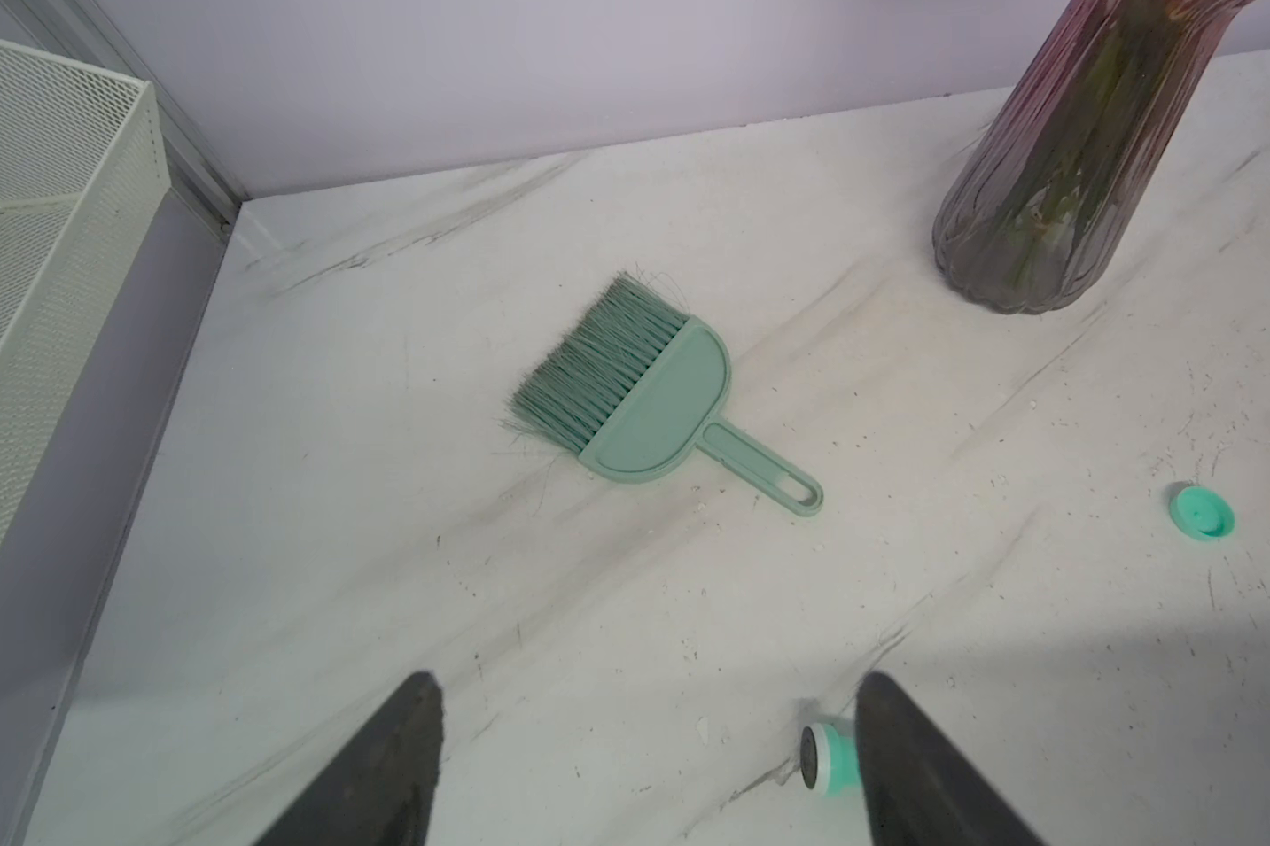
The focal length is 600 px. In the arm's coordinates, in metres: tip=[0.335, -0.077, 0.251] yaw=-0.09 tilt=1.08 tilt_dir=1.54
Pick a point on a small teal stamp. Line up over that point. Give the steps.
Small teal stamp: pixel (829, 756)
Where the gripper would land: (704, 778)
Error right in the picture ≈ 0.056 m
Error up in the picture ≈ 0.006 m
Picture right, in the arm's axes = (cos(yaw), sin(yaw)) = (cos(-0.09), sin(-0.09)) = (0.996, -0.090)
Picture up, in the arm's axes = (-sin(yaw), cos(yaw)) = (0.090, 0.996)
Move = error right * picture right + error up * picture up = 0.056 * (0.996, -0.090) + 0.006 * (0.090, 0.996) = (0.056, 0.001) m
New position = tip + move = (0.335, -0.077) + (0.056, 0.001) = (0.391, -0.076) m
Length of the move = sqrt(0.056^2 + 0.001^2) = 0.056 m
Lined up before moving (within 0.02 m)? 0.056 >= 0.02, so no
